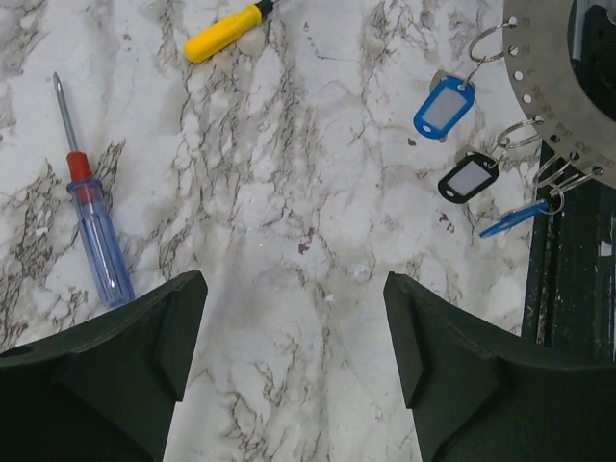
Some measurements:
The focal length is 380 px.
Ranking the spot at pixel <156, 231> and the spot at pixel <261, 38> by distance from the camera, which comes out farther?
spot at pixel <261, 38>

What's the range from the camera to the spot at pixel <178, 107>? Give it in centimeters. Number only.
32.4

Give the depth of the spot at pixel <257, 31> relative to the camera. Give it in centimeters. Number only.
36.1

